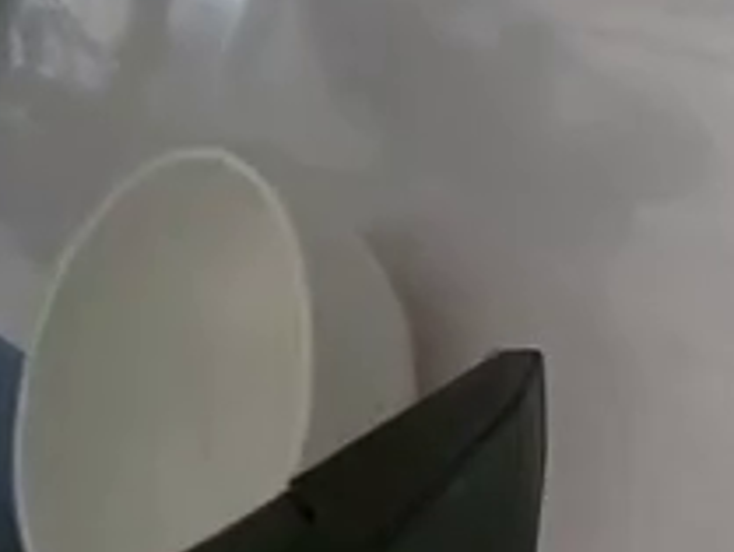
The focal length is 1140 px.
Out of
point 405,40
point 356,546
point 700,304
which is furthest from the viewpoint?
point 405,40

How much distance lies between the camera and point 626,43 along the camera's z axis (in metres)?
0.38

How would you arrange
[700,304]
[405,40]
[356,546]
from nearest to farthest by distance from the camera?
[356,546]
[700,304]
[405,40]

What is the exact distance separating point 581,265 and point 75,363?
0.17 m

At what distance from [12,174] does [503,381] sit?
0.68 meters

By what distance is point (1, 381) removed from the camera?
0.51 metres

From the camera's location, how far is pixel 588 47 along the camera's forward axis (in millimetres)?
395

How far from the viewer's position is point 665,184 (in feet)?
1.16

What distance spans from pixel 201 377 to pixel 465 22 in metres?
0.16

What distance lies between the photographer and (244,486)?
1.352 feet

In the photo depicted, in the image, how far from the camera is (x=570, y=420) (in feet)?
1.20

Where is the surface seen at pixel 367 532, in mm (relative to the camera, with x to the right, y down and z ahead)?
(0, 16, 73)

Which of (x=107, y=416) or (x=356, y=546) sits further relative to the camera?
(x=107, y=416)

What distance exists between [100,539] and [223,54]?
0.26 m

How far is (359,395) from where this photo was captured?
35.3cm

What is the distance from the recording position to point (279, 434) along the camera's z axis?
0.41 m

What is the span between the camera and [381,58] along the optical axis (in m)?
0.49

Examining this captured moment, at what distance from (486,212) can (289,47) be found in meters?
0.17

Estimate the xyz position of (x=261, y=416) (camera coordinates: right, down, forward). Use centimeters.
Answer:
(-3.3, 4.7, 41.4)

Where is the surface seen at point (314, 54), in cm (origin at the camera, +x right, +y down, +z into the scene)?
(-2.1, -9.8, 52.6)

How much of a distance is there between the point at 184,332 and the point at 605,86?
0.17m

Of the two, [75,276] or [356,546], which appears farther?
[75,276]
